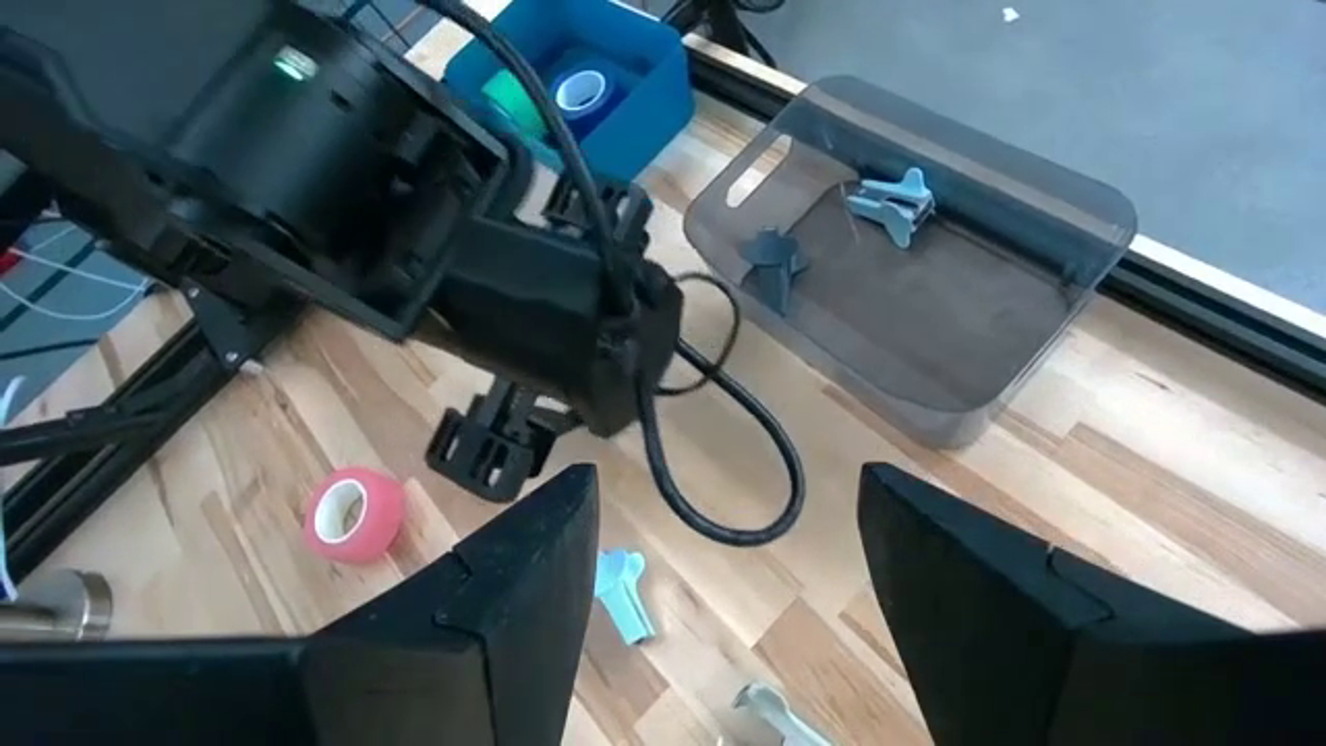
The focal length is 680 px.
Before the grasp: does the tape roll at <357, 506> fit within a 3 in grip aperture? Reply YES or NO.
Answer:
YES
Between the blue bin and the tape roll at <357, 506>, which is nearer the lens?
Answer:
the tape roll
